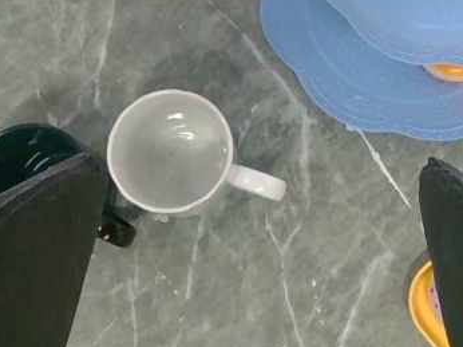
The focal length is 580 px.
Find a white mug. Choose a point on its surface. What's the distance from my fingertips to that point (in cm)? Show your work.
Where the fingertips would meet: at (258, 167), depth ≈ 14.9 cm
White mug: at (171, 165), depth ≈ 46.8 cm
Forward = object depth - fingertip depth = 46.8 - 14.9 = 31.9 cm
Right of the fingertips ≈ -8.3 cm
Down from the fingertips ≈ 3.6 cm
Distance = √(forward² + right² + down²) = √(31.9² + (-8.3)² + 3.6²) = 33.2 cm
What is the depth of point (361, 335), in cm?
45.7
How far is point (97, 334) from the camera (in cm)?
45.7
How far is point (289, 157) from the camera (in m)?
0.493
